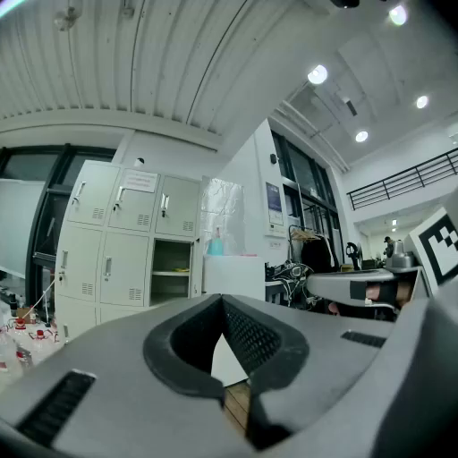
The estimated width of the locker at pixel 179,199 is 277 mm.
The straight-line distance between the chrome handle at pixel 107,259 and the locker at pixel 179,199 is 655 mm.
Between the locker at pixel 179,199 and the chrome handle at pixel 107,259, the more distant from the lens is the locker.
